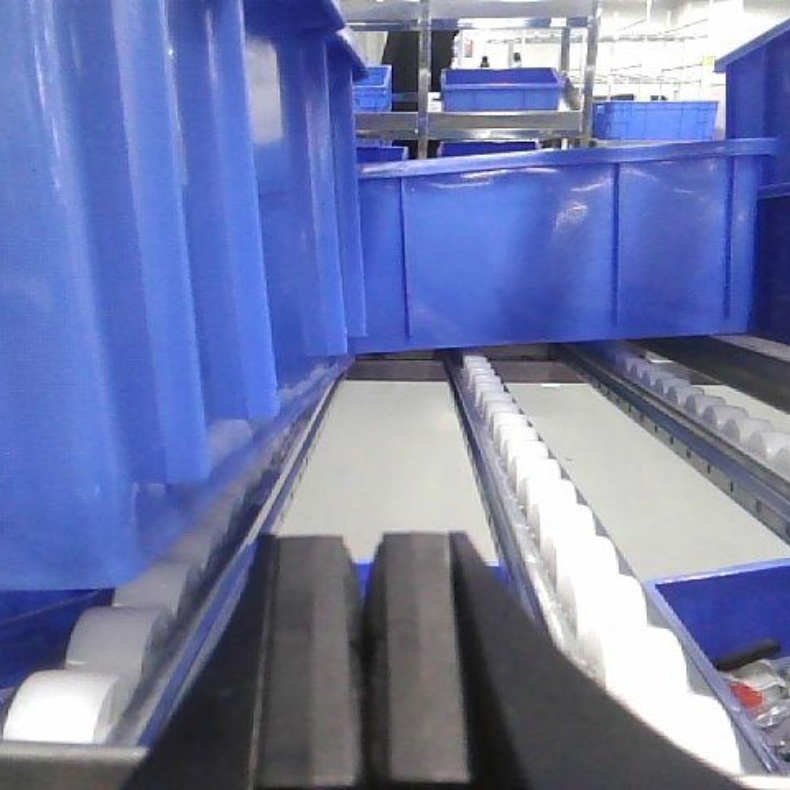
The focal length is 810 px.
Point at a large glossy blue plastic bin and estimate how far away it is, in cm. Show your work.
Location: (599, 242)
Edge pixels: (557, 150), (567, 340)
Size in the image = √((567 - 557)² + (340 - 150)²) = 190 px
Actual size ≈ 17.3 cm
Depth = focal length · actual size / size in the image = 810 · 17.3 / 190 = 73.8 cm
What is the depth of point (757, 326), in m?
0.786
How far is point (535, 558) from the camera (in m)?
0.330
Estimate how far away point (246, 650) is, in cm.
8.4
